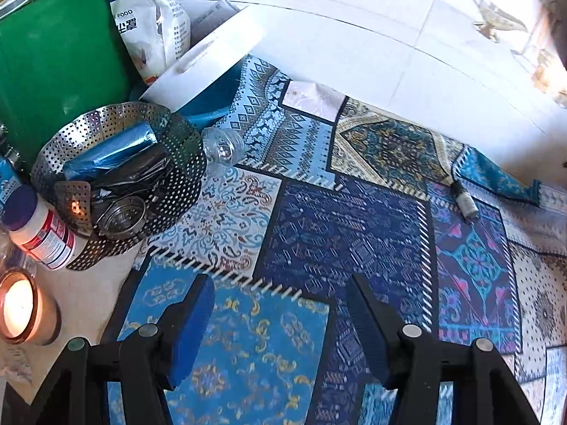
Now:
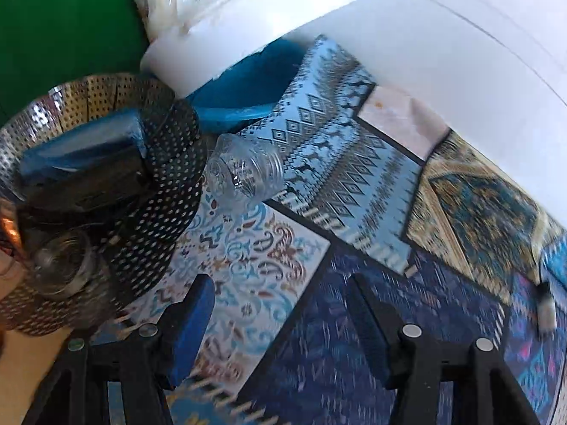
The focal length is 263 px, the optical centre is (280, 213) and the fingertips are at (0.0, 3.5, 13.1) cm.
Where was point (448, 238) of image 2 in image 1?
[362, 165]
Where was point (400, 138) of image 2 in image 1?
[314, 111]
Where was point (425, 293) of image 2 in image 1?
[353, 198]
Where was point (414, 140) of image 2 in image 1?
[324, 110]
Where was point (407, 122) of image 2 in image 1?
[316, 100]
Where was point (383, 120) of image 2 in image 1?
[299, 102]
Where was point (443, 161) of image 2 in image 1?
[348, 119]
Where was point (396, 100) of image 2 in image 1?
[305, 87]
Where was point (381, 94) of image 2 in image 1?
[294, 85]
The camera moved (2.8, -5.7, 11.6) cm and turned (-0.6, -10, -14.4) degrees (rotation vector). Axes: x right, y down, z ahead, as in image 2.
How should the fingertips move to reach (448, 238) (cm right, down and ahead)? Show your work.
Match in image 1: (362, 165)
Lens distortion: too large to triangulate
Depth by eye ≈ 21.6 cm
Right of the camera ≈ 16.3 cm
Down from the camera ≈ 2.5 cm
Offset = (right, down, depth) - fingertips = (16.3, 2.5, 21.6) - (0.0, 3.5, 13.1) = (16.3, -1.0, 8.5) cm
If I closed now, would that point be between the fingertips? no
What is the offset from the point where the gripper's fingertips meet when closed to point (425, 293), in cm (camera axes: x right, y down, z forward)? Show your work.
Match in image 1: (353, 198)
Lens distortion: too large to triangulate
Depth by eye ≈ 18.5 cm
Right of the camera ≈ 11.9 cm
Down from the camera ≈ 6.6 cm
Offset = (right, down, depth) - fingertips = (11.9, 6.6, 18.5) - (0.0, 3.5, 13.1) = (11.9, 3.1, 5.4) cm
If I closed now, would that point be between the fingertips? no
